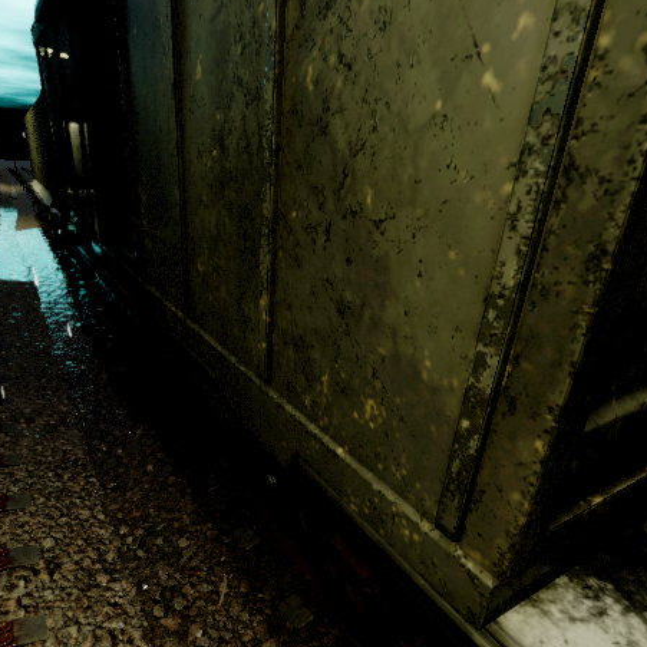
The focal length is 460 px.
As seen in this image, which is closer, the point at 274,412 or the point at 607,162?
the point at 607,162

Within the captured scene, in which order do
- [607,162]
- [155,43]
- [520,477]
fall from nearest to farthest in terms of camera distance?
1. [607,162]
2. [520,477]
3. [155,43]

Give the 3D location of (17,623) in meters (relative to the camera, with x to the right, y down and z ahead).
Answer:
(-1.97, 1.94, 2.63)

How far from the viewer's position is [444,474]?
5.10ft

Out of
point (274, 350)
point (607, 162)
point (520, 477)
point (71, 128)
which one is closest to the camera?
point (607, 162)

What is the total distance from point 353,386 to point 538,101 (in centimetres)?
115

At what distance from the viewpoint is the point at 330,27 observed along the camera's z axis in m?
1.81

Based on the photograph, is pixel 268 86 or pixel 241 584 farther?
pixel 241 584

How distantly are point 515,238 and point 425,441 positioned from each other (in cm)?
74

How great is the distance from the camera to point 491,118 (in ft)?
4.29

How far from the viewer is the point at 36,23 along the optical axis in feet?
26.4

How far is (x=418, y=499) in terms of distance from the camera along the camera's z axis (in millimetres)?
1669

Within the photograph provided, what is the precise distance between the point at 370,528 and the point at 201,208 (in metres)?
2.24

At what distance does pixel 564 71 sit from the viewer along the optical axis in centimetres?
110

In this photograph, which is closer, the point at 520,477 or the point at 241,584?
the point at 520,477

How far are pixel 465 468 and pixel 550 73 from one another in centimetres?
104

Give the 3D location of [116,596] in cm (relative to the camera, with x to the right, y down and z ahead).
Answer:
(-150, 198, 303)

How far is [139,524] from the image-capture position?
3690 mm

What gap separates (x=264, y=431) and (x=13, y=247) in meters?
15.7

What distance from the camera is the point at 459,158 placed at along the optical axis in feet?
4.59

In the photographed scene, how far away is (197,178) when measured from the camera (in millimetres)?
3075

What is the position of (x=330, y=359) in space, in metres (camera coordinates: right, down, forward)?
(0.03, 0.17, 2.04)

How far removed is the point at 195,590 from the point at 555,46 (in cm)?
352
